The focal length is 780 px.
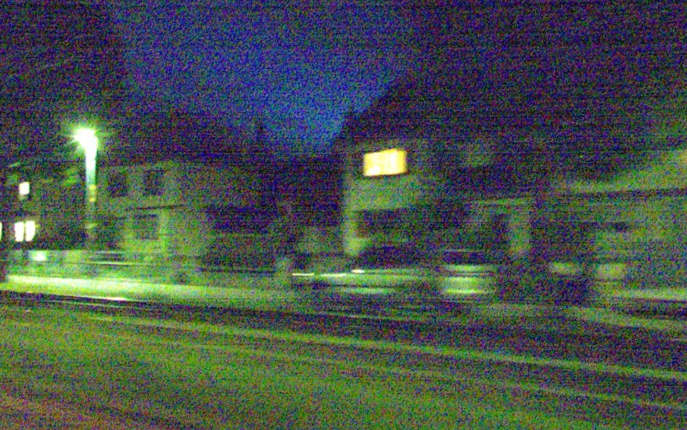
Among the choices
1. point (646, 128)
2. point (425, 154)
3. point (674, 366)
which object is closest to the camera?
point (674, 366)

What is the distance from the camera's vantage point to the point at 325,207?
237 feet

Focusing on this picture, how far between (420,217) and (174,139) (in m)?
22.5

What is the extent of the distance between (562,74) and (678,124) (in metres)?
2.15

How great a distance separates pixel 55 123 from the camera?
2458 centimetres

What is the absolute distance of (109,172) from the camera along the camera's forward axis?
48785 millimetres

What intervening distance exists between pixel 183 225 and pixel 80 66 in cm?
1682

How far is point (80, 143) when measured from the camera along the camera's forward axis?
92.2 feet

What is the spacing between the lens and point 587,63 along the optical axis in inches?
666

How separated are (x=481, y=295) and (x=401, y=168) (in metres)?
20.2

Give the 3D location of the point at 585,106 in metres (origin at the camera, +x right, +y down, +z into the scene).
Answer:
(4.38, -1.93, 14.80)

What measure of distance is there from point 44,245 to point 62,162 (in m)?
19.7

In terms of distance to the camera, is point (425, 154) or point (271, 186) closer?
point (425, 154)

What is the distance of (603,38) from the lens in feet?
55.4

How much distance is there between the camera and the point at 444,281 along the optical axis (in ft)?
52.6

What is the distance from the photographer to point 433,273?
52.9ft

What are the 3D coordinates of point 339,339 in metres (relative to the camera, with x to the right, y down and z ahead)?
(-0.08, 1.61, 10.41)

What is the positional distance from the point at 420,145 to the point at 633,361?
81.0 feet

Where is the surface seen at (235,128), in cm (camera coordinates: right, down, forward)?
(-998, -780, 7151)

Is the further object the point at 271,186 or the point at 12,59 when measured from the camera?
the point at 271,186

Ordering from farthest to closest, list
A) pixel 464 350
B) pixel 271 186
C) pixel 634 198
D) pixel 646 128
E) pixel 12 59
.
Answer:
1. pixel 271 186
2. pixel 634 198
3. pixel 12 59
4. pixel 646 128
5. pixel 464 350

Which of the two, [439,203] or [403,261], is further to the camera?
[439,203]

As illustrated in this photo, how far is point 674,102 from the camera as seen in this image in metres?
14.3
